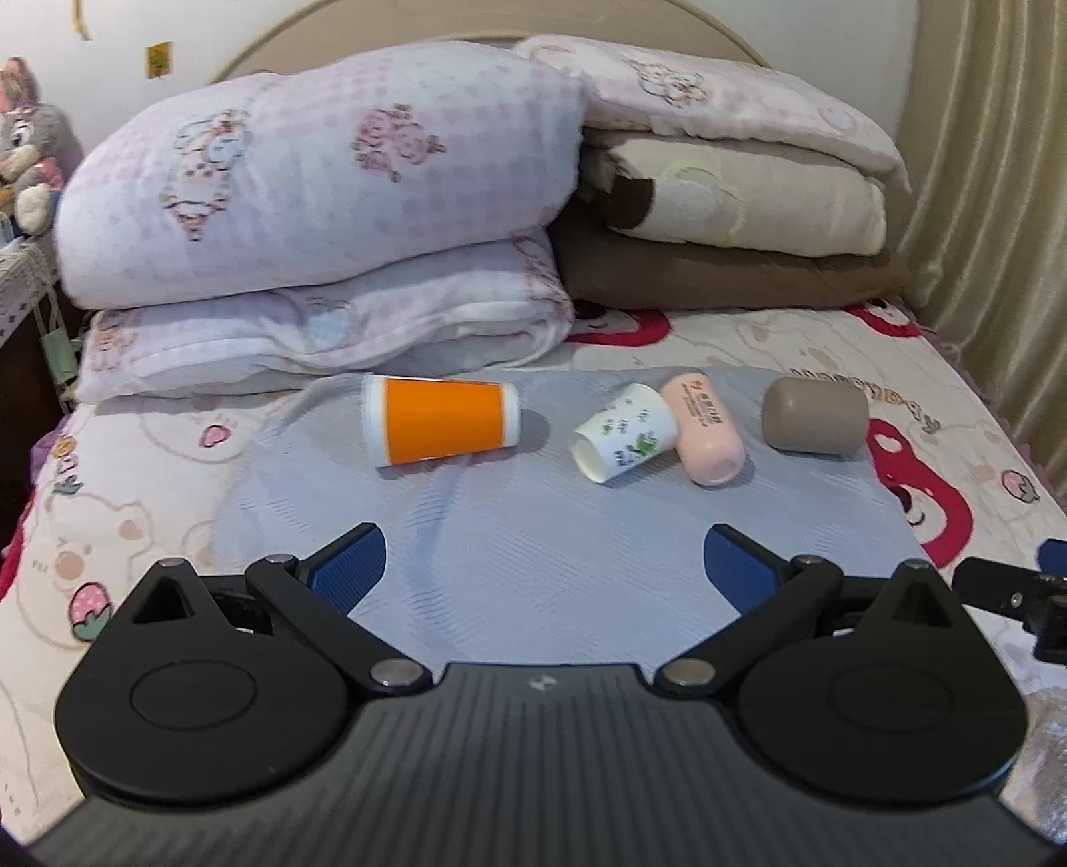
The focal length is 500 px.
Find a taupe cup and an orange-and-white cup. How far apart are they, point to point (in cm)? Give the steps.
Taupe cup: pixel (813, 416), depth ≈ 45.1 cm
Orange-and-white cup: pixel (440, 419), depth ≈ 42.9 cm
Offset in the image plane ≈ 36.5 cm
Depth offset = 45.1 − 42.9 = 2.2 cm
Distance = √(offset in the image plane² + depth offset²) = √(36.5² + 2.2²) = 36.6 cm
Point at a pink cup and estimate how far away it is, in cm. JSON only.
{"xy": [703, 429], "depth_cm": 43.3}
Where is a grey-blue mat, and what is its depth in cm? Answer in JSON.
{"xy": [533, 535], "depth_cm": 41.1}
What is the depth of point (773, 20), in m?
0.772
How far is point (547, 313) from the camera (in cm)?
56.9
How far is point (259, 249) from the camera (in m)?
0.429
